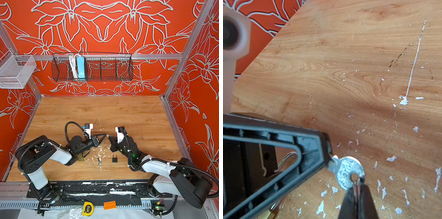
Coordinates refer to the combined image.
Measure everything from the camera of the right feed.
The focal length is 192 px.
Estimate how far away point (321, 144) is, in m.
0.10
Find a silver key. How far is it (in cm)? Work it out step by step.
Pixel: (346, 170)
Edges: (335, 177), (358, 160)
Size in pixels = sqrt((358 - 335)^2 + (177 - 160)^2) = 29 px
Physical size ≈ 1.6 cm
Distance from the camera = focal length * physical size / size in pixels = 192 * 1.6 / 29 = 10.6 cm
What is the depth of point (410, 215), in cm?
18.3
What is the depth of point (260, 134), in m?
0.11
